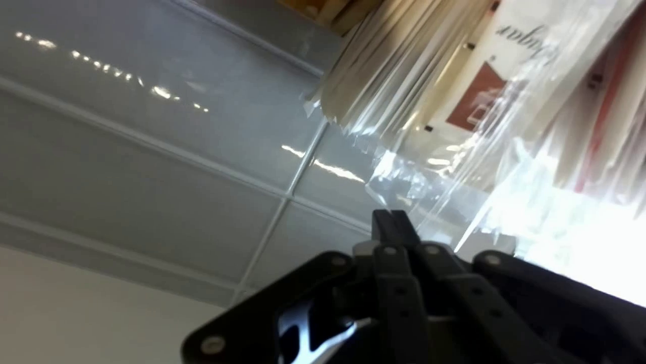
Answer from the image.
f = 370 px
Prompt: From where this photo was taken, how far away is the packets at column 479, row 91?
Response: 17.9 cm

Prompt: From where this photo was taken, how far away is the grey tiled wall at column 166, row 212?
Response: 30.9 cm

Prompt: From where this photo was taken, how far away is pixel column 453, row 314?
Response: 9.7 cm

